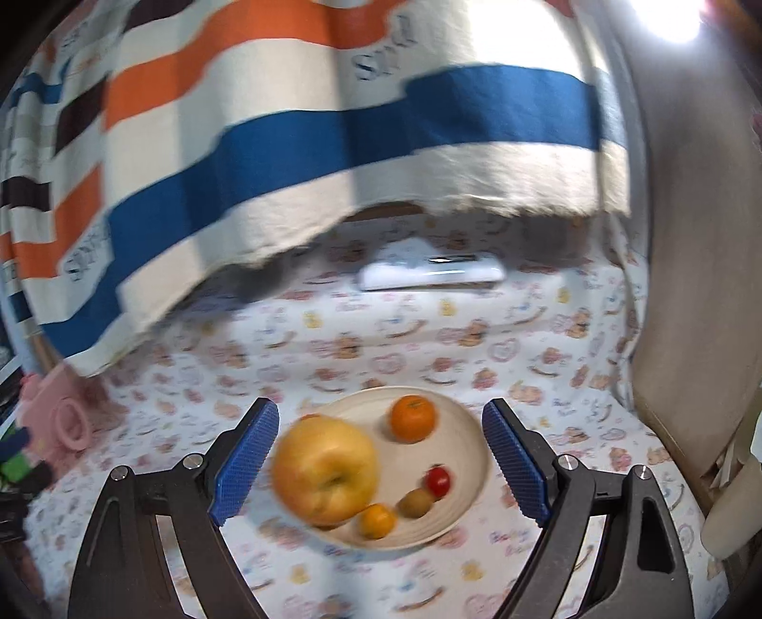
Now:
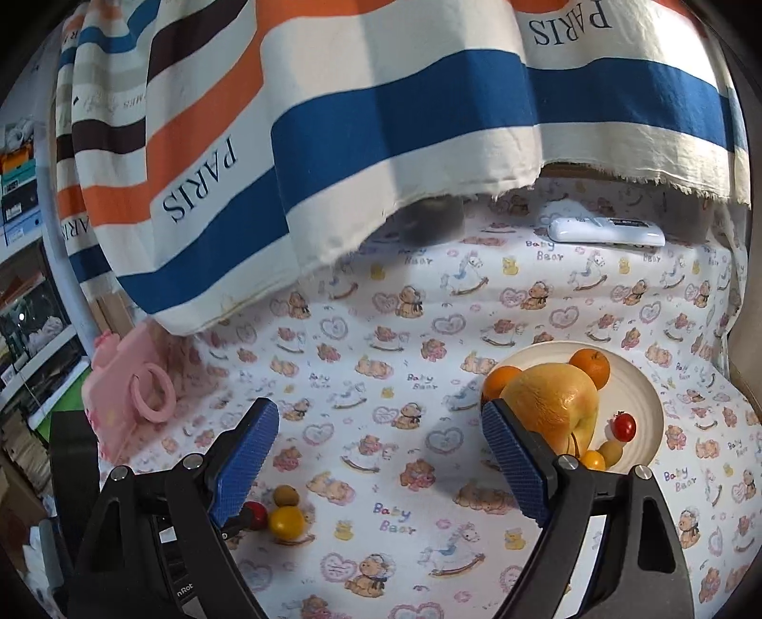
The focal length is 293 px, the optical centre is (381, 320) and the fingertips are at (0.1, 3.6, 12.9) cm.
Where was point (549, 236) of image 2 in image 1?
[359, 285]
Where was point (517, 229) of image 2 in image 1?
[341, 277]
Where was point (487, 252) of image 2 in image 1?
[294, 306]
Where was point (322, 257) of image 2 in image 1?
[137, 327]
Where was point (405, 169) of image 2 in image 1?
[209, 241]
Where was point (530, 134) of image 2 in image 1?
[301, 192]
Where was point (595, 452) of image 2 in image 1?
[382, 506]
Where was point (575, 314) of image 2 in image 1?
[399, 360]
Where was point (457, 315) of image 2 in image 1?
[276, 366]
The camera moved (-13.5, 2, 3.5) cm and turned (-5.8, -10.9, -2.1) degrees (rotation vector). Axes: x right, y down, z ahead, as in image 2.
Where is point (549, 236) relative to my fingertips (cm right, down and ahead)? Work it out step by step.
Match in image 1: (359, 285)
Lens distortion: too large to triangulate
Depth ~ 25.4 cm
Right of the camera ~ 17.1 cm
Down from the camera ~ -8.6 cm
Offset = (right, down, depth) - fingertips = (17.1, -8.6, 25.4) - (0.1, 3.6, 12.9) = (17.0, -12.2, 12.5) cm
Would the fingertips close on that exact spot? no
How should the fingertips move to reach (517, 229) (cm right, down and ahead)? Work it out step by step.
Match in image 1: (341, 277)
Lens distortion: too large to triangulate
Depth ~ 29.4 cm
Right of the camera ~ 15.4 cm
Down from the camera ~ -10.4 cm
Offset = (right, down, depth) - fingertips = (15.4, -10.4, 29.4) - (0.1, 3.6, 12.9) = (15.3, -14.0, 16.5) cm
Would the fingertips close on that exact spot? no
